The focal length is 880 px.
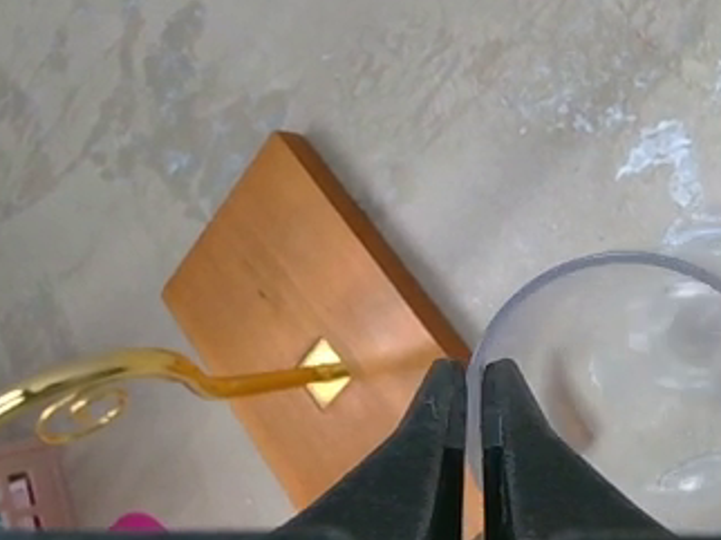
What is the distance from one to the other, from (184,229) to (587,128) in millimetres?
249

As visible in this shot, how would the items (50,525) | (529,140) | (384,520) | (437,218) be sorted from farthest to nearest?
(50,525) > (437,218) > (529,140) > (384,520)

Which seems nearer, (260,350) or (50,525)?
(260,350)

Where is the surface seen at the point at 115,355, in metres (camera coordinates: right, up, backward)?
(-0.084, -0.030, -0.317)

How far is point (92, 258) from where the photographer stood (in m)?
0.567

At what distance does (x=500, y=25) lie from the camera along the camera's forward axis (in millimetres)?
384

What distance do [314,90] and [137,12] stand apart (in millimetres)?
149

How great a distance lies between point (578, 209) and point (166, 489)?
303 millimetres

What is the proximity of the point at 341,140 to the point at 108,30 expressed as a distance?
197mm

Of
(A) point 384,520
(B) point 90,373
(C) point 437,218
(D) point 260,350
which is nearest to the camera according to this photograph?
(A) point 384,520

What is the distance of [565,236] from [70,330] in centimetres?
34.8

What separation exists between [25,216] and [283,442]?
0.276m

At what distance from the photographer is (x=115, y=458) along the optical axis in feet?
1.827

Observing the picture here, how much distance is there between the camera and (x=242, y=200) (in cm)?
45.5

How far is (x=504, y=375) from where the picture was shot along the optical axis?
0.133 m

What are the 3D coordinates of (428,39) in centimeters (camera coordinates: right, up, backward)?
(3.2, 10.6, -40.8)

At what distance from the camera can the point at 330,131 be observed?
446mm

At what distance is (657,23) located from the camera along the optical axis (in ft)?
1.111

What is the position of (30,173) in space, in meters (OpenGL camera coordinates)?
(-0.213, 0.063, -0.607)

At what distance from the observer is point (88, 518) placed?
0.576 metres

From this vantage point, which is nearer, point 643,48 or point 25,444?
point 643,48

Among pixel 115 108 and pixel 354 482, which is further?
pixel 115 108

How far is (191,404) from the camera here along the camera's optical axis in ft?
1.685
